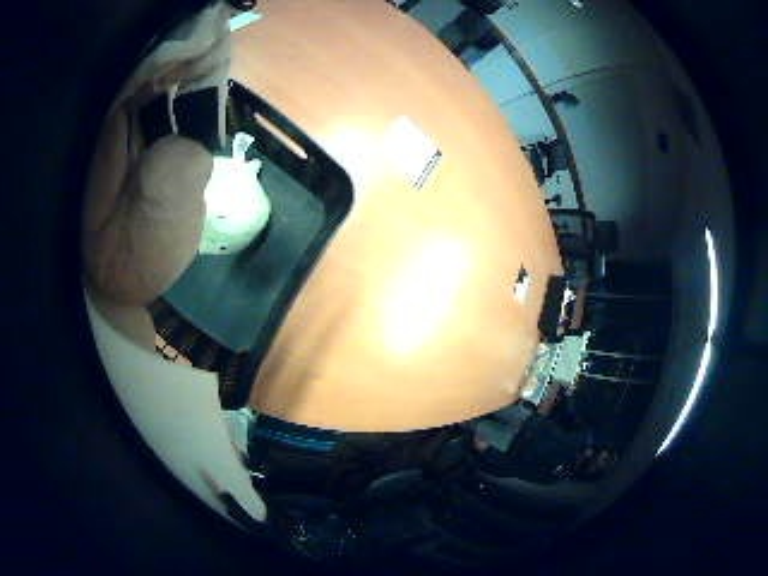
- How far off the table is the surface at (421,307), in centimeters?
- 0.0cm.
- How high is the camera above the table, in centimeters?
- 34.6cm.
